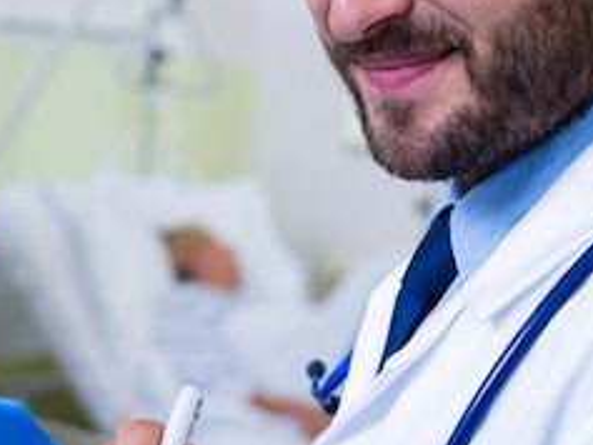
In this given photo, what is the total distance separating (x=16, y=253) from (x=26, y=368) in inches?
24.2

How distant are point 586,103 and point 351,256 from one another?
2.35m

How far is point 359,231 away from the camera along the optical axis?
10.6 feet

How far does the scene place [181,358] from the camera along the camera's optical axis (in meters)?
2.95

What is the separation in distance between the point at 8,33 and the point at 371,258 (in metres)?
1.16

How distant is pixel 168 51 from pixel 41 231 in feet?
3.09

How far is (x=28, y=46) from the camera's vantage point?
345cm

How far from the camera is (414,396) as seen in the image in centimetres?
85

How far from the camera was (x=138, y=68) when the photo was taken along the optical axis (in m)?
3.66

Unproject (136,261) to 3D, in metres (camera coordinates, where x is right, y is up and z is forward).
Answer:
(-0.36, -0.09, 2.99)

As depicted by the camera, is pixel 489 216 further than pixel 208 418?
No

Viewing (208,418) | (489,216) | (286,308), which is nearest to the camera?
(489,216)

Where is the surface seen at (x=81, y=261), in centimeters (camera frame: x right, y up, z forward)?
(-48, -9, 292)

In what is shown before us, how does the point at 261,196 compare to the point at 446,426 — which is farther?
the point at 261,196

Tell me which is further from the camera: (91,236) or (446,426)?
(91,236)

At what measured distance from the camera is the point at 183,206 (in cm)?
325

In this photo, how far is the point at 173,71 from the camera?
12.5ft

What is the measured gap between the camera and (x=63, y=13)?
11.5ft

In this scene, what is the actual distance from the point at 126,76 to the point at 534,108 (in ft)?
9.53

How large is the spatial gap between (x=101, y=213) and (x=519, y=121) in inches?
87.8

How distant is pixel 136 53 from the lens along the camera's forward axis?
3667 millimetres

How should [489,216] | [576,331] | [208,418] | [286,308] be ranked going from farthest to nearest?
1. [286,308]
2. [208,418]
3. [489,216]
4. [576,331]

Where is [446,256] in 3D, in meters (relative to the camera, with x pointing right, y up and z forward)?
(0.11, -0.02, 0.97)
